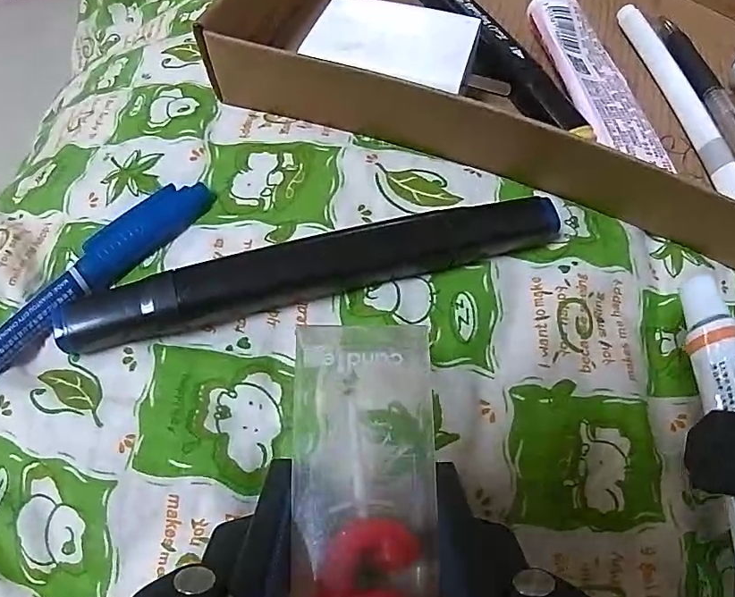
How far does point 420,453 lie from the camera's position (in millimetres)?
111

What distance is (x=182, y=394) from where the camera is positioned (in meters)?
0.133

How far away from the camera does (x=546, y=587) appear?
73mm

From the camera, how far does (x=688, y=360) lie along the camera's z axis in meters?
0.150

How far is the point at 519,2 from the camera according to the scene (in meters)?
0.230

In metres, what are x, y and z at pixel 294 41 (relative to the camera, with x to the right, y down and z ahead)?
(-0.030, -0.108, 0.211)

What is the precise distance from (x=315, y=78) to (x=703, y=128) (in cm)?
15.0

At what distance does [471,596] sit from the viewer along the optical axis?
0.074m

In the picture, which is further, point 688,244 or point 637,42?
point 637,42

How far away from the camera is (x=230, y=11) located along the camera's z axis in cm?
17.7

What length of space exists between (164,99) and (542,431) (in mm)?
180

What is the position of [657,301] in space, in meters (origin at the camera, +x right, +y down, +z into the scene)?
(0.093, 0.000, 0.159)

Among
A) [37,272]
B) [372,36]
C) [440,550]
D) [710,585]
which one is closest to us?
[440,550]

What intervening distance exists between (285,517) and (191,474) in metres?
0.035

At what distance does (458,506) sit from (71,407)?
101 millimetres

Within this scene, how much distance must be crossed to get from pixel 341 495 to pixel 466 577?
34 millimetres

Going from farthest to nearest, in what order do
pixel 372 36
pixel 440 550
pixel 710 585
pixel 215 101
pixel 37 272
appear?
pixel 215 101 > pixel 372 36 > pixel 37 272 > pixel 710 585 > pixel 440 550

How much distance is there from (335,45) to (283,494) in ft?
0.466

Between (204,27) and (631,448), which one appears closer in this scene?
(631,448)

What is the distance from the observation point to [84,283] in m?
0.143

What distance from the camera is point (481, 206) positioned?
0.160 m

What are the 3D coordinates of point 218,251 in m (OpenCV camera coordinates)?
(-0.043, -0.014, 0.156)

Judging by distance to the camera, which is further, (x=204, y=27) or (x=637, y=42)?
(x=637, y=42)
